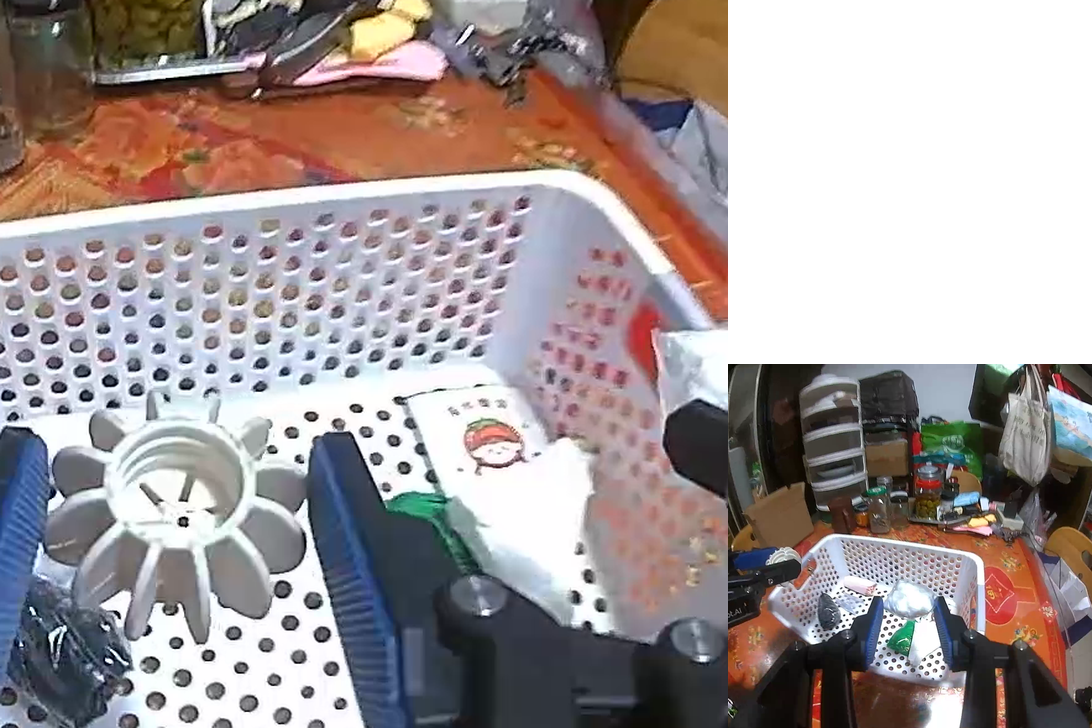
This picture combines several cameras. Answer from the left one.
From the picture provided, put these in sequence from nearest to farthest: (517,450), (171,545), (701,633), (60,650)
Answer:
(701,633) < (171,545) < (60,650) < (517,450)

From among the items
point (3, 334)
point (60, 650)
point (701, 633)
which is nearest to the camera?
point (701, 633)

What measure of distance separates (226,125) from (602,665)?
0.507 meters

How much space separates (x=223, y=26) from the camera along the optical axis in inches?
21.42

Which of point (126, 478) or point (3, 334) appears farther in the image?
point (3, 334)

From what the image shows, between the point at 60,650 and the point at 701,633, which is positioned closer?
the point at 701,633

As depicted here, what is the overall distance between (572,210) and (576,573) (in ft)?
0.529

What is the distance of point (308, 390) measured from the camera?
1.206ft

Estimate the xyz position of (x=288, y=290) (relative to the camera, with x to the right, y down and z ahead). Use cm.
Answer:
(-3.3, -3.2, 32.7)

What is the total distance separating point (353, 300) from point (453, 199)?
0.209 feet

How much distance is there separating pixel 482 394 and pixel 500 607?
1.015ft

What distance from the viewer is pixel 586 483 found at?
0.344 metres

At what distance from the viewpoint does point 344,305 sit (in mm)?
339

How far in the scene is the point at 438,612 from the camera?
8.1cm

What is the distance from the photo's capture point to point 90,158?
0.478 metres

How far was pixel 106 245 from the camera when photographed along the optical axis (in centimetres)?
27.1

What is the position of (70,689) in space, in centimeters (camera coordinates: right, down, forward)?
(-9.6, 12.0, 24.0)

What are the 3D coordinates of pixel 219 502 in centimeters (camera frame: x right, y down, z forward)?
(-2.2, 2.2, 11.7)

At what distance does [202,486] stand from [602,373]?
0.252m

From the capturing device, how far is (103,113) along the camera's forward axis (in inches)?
20.12

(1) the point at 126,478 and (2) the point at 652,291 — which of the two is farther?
(2) the point at 652,291

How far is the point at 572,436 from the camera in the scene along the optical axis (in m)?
0.360

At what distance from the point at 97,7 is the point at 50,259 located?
33.8 centimetres
